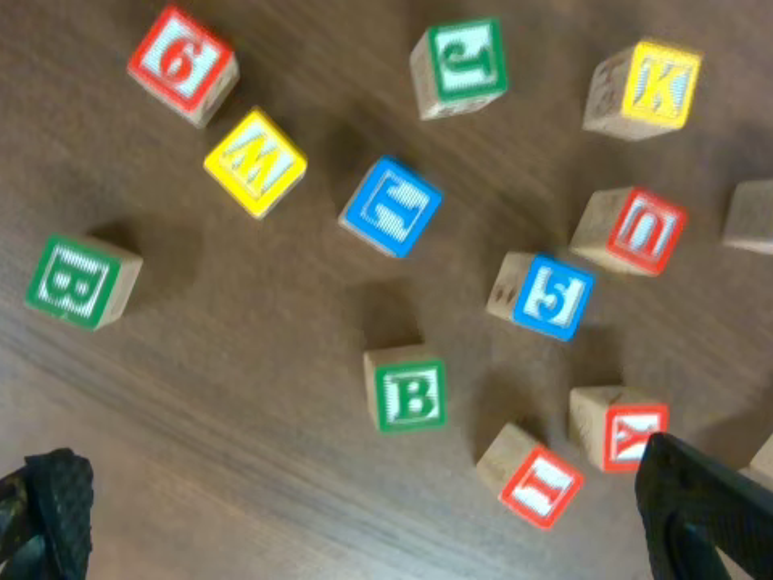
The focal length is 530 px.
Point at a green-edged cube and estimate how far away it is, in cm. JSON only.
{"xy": [81, 287], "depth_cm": 20.4}
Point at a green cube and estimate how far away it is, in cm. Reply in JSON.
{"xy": [403, 369], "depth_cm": 22.1}
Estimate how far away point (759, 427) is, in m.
0.276
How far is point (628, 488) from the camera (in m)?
0.090
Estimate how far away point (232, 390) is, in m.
0.245
